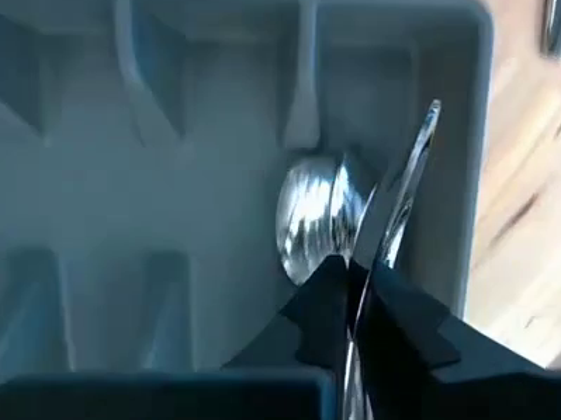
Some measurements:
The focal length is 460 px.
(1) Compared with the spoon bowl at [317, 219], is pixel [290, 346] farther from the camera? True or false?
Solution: False.
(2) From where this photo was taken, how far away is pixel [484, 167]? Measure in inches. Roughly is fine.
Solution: 8 inches from the camera.
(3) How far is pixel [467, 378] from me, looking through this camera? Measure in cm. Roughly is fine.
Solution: It's 5 centimeters away.
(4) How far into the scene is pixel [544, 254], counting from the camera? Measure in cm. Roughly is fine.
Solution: Roughly 21 centimeters from the viewpoint.
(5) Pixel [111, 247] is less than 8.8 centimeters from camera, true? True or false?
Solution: False.
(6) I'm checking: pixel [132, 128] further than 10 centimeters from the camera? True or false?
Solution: True.
